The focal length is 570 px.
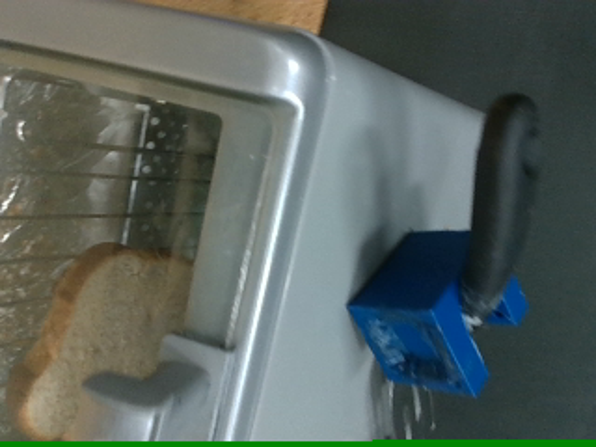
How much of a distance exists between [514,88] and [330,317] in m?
0.332

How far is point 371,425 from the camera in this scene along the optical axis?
27.9 centimetres

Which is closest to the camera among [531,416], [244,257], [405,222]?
[244,257]

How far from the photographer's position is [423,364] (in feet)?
0.715

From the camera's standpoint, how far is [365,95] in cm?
18.7

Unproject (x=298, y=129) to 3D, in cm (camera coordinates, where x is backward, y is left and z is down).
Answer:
(-16.7, 0.2, -2.7)

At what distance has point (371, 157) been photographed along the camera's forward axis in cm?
20.2

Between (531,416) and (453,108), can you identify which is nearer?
(453,108)

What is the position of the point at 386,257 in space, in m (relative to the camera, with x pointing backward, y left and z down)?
(-0.236, -0.033, 0.015)

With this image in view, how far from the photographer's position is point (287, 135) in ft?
0.546

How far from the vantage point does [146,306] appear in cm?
27.2

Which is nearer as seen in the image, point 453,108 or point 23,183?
point 453,108

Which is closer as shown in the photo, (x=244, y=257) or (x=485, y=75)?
(x=244, y=257)

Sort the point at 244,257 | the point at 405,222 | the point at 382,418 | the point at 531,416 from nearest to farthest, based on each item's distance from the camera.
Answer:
1. the point at 244,257
2. the point at 405,222
3. the point at 382,418
4. the point at 531,416

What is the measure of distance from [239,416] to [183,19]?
125 mm

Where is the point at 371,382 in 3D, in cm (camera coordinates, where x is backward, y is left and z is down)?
(-26.3, -3.0, 7.4)

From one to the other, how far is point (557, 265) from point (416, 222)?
24.0 cm

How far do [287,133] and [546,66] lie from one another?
1.178 ft

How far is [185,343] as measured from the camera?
0.600 feet

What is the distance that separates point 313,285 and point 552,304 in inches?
12.30

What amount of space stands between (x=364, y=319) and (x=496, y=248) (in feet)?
0.209

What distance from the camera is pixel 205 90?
0.170 metres

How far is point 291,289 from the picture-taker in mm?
185
